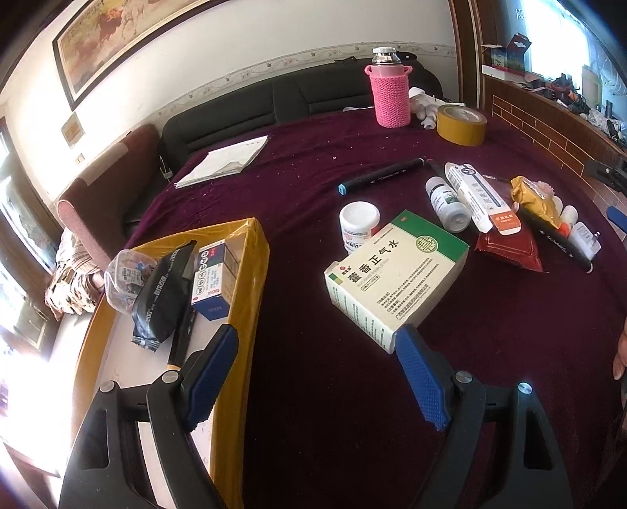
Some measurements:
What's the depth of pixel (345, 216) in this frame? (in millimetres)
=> 196 mm
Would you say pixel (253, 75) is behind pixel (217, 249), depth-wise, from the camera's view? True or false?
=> True
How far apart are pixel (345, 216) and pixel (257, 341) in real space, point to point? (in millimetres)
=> 130 mm
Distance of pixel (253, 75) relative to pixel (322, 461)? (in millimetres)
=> 1764 mm
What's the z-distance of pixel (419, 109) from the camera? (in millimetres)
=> 421 mm
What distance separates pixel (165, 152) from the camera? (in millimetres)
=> 1224 mm
